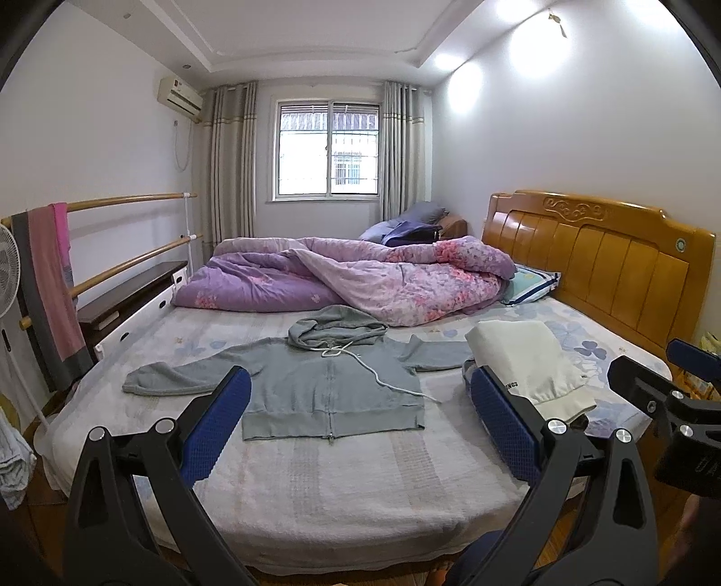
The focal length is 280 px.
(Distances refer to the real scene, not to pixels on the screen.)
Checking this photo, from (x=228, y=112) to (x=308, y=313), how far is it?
305.2 cm

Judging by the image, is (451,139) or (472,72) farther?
(451,139)

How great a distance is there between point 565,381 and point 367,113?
3.540 m

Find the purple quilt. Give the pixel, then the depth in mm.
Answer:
(361,275), 1105 mm

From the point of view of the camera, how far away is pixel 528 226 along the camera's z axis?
140.7 cm

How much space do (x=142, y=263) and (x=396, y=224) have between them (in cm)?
249.0

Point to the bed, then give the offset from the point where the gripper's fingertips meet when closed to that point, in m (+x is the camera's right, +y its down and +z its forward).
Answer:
[352,487], offset (-0.010, 0.291, 0.244)

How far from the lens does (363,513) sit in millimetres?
328

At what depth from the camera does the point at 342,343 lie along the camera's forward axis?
833 millimetres

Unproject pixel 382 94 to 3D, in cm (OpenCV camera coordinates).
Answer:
(30.1, -247.4, 280.9)

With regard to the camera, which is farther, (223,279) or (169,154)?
(169,154)

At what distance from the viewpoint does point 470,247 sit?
1.109 metres

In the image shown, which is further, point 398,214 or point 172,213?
point 398,214

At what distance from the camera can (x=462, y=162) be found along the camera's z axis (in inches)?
93.64

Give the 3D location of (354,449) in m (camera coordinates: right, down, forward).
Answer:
(-0.007, 0.291, 0.450)

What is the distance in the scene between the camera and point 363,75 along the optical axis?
8.301ft

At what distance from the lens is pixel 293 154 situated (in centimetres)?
306.9

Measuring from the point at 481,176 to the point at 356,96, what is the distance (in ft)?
6.349

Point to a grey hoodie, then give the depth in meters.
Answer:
(325,388), 0.627 meters

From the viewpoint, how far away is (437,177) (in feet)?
9.961
